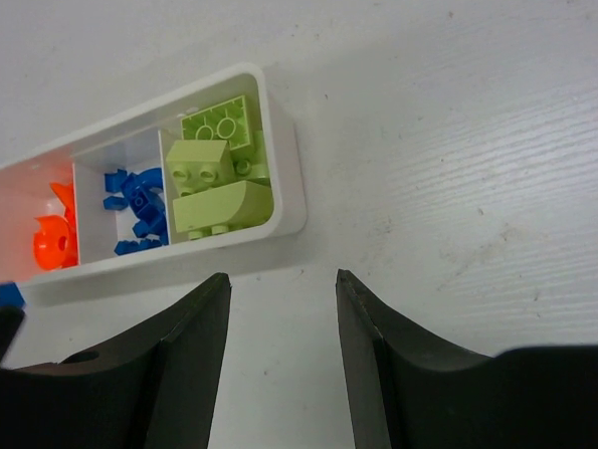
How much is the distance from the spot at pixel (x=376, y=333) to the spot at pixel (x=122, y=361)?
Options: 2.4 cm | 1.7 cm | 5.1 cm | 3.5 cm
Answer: 5.1 cm
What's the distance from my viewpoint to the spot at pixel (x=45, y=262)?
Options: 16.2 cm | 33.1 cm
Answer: 33.1 cm
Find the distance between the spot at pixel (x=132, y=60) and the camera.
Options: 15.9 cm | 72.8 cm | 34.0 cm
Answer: 34.0 cm
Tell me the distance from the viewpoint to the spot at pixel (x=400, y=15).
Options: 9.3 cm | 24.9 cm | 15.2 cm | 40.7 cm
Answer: 24.9 cm
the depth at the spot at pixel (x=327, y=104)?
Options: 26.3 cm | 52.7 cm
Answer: 26.3 cm
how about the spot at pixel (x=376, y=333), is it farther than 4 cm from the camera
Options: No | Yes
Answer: Yes
